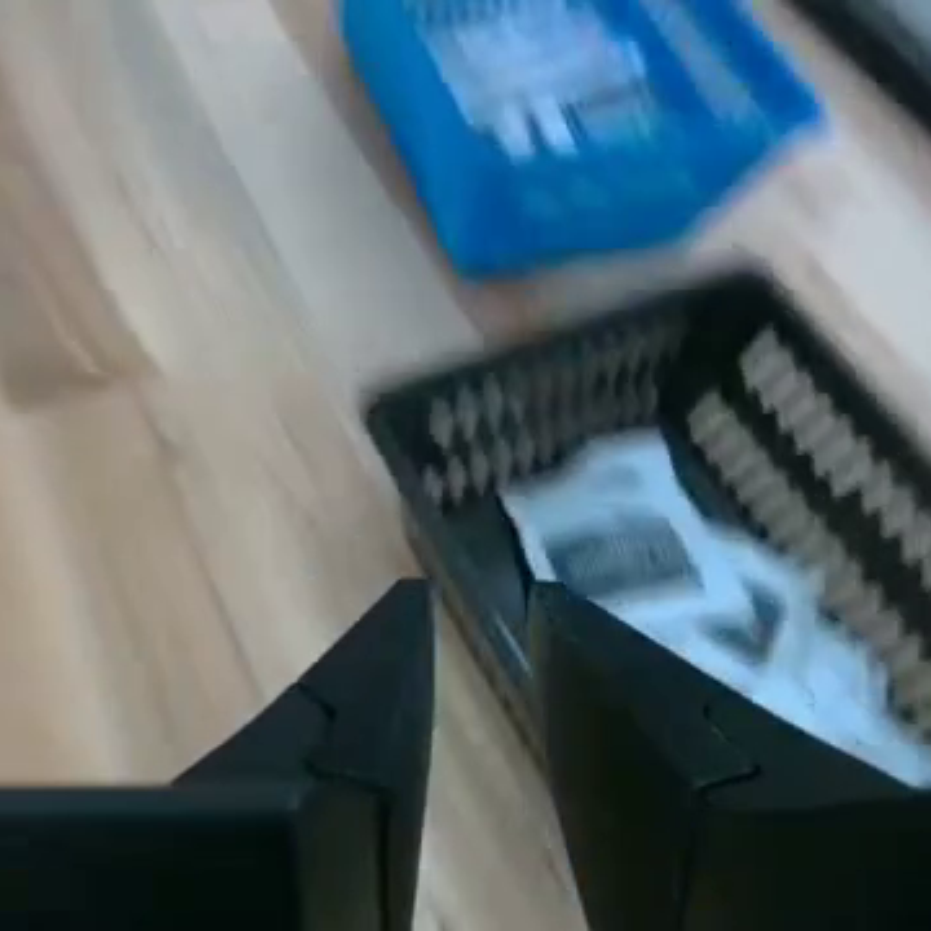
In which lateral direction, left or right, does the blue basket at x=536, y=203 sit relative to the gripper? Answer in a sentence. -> Compared with the jaws, the blue basket at x=536, y=203 is off to the right.
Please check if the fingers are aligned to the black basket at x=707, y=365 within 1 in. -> no
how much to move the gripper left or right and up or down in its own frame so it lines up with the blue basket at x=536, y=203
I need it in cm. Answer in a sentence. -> In the gripper's own frame, pointing the fingers straight at the blue basket at x=536, y=203 calls for a shift of 2.7 cm to the right and 4.3 cm up.
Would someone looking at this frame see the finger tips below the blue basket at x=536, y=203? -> Yes.
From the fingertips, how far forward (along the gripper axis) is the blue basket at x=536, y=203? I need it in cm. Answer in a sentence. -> Along where the gripper points, the separation between its tips and the blue basket at x=536, y=203 is 14.5 cm.
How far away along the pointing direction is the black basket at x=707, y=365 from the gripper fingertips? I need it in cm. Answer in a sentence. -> Along the gripper's pointing direction, the black basket at x=707, y=365 lies ahead of the fingertips by 12.1 cm.
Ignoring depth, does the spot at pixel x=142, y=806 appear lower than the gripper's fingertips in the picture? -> Yes.
